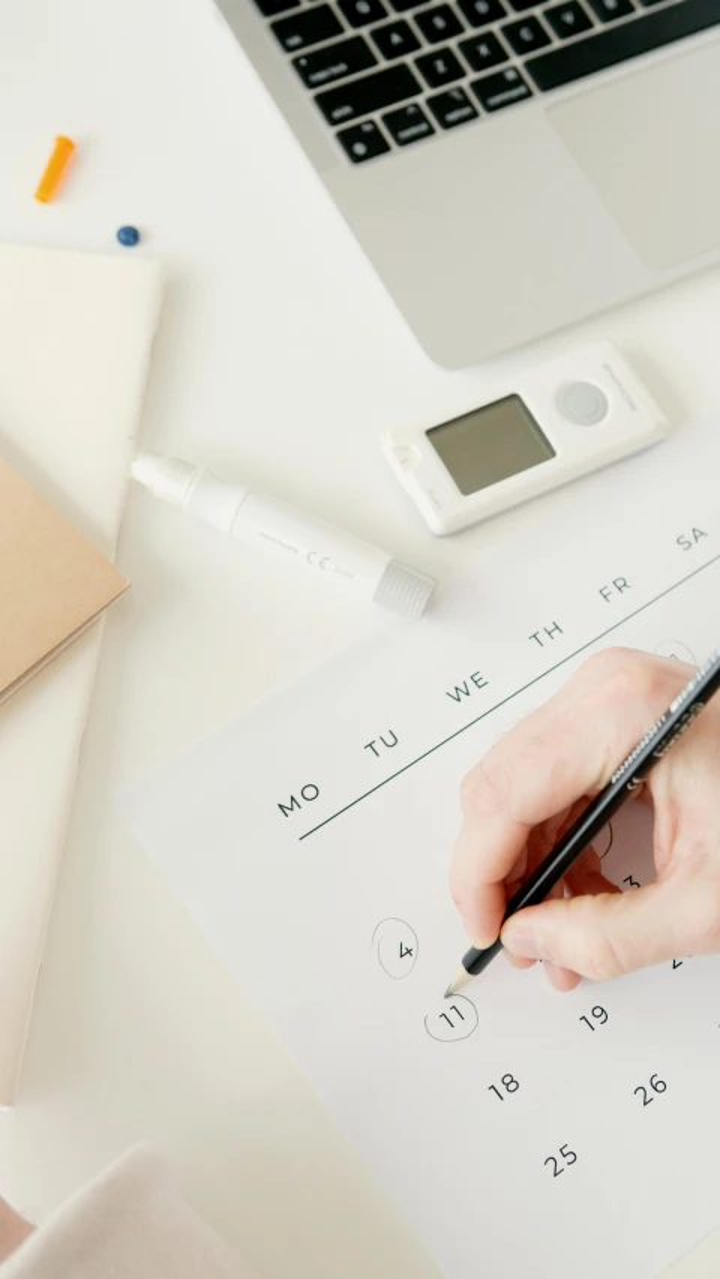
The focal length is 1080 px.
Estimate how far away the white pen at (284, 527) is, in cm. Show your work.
Edge pixels: (133, 460), (428, 603)
True size across the view ≈ 14.2 cm
Apparent size = √((428 - 133)² + (603 - 460)²) = 328 px
Depth = focal length × true size / apparent size = 1080 × 14.2 / 328 = 46.8 cm
